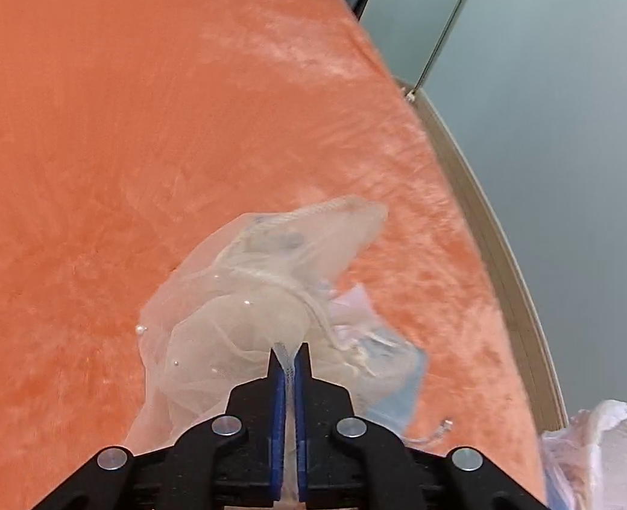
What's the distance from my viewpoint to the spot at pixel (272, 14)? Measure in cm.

67.7cm

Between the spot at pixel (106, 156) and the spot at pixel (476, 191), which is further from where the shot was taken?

The spot at pixel (476, 191)

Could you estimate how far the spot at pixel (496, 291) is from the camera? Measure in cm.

123.2cm

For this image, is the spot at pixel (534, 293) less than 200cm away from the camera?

Yep

